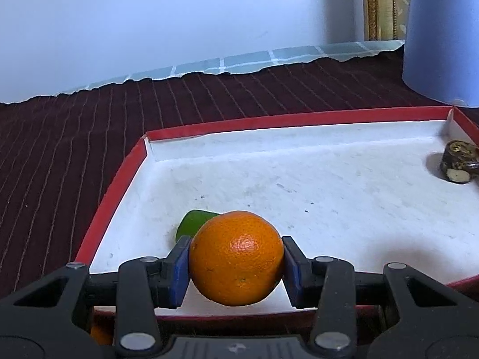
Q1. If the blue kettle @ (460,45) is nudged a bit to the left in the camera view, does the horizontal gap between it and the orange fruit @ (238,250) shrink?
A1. yes

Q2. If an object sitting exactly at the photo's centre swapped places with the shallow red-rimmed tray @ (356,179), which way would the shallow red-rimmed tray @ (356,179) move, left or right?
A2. left

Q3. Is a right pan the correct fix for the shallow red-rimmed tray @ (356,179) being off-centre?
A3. yes

